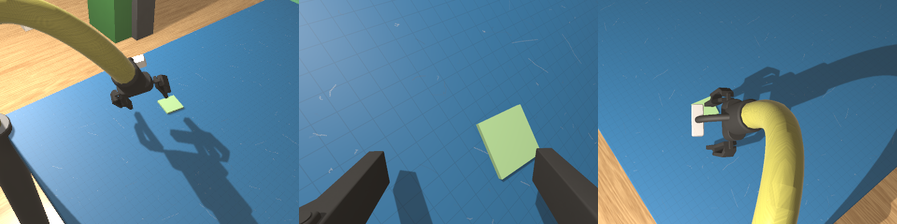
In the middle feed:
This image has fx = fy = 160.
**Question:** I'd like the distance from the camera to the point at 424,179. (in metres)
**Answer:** 0.127 m

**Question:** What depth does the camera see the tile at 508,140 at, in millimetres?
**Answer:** 149 mm

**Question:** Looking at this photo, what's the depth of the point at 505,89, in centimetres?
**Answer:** 16.4 cm

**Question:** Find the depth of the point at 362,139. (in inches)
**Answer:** 4.7 in

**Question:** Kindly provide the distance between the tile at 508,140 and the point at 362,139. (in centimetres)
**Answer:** 12.3 cm

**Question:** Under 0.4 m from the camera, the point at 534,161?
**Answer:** Yes

